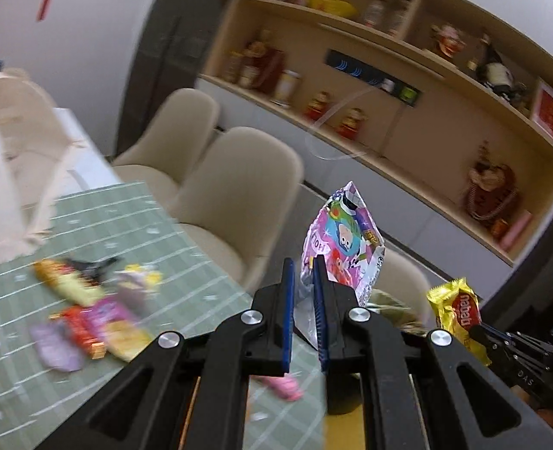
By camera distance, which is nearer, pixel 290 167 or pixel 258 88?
pixel 290 167

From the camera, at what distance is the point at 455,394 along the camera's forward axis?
42 millimetres

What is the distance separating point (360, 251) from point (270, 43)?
1.44 m

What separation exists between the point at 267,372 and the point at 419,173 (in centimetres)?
120.1

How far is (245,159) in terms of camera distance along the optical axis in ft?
3.11

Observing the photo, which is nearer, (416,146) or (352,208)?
(352,208)

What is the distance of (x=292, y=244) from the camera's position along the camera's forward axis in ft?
3.77

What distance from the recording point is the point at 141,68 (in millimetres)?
1405

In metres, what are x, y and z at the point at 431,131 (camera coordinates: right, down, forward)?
(0.678, -0.401, 0.962)

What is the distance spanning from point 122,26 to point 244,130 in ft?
4.61

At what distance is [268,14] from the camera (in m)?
1.12

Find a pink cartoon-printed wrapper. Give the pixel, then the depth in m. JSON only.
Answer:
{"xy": [342, 238], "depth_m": 0.157}

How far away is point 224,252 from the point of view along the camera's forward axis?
104.1cm

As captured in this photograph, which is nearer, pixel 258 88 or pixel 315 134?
pixel 315 134

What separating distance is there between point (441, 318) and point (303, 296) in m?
0.18

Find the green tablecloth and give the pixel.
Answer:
(3, 358)

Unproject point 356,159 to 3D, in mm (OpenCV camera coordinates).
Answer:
(288, -234, 906)

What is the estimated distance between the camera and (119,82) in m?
1.51

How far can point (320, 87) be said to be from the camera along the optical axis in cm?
115.1
